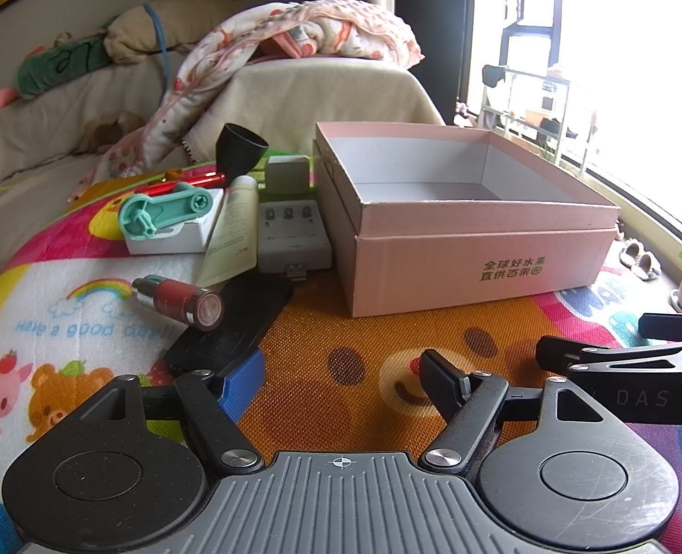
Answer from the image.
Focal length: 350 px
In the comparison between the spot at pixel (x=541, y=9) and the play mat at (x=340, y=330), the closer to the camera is the play mat at (x=340, y=330).
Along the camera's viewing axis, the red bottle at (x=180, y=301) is 0.162 m out.
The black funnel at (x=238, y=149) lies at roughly 0.291 m from the camera.
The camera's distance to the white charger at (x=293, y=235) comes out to 0.234 m.
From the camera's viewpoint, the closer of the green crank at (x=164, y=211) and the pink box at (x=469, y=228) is the pink box.
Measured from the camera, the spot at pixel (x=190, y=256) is 0.239 m away.
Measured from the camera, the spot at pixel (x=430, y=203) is 0.159 m away.
